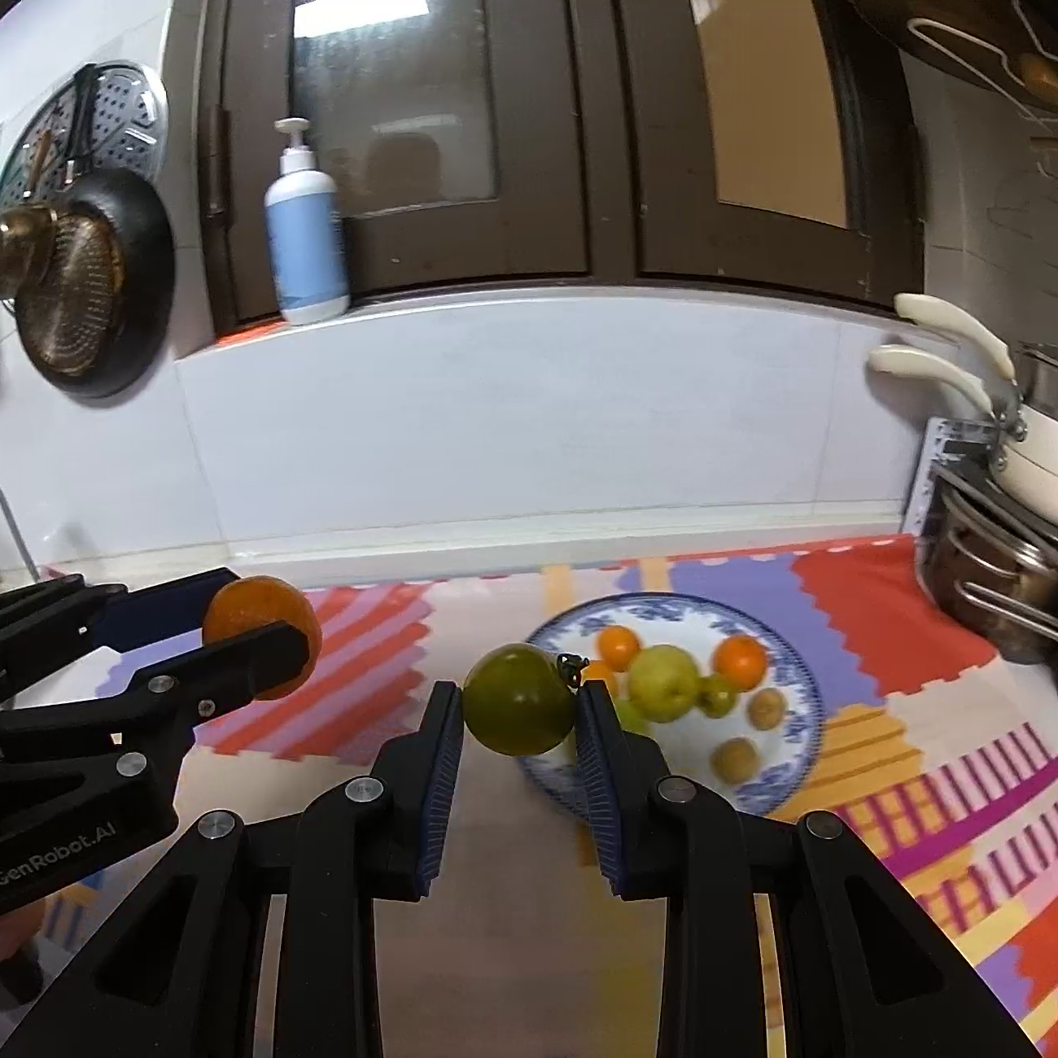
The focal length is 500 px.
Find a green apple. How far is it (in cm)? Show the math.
Location: (662, 674)
Opposite edges: (664, 644), (664, 722)
Apparent size = 722 − 644 = 78 px
Actual size ≈ 4.8 cm
Distance = focal length × actual size ÷ apparent size = 500 × 4.8 ÷ 78 = 30.8 cm
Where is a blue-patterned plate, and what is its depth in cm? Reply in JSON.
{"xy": [689, 622], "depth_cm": 38.0}
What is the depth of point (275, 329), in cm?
35.7
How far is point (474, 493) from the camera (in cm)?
42.7
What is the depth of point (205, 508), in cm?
42.1
